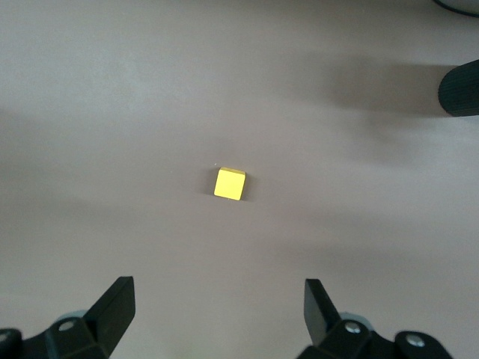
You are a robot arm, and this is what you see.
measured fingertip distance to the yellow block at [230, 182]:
376 mm.
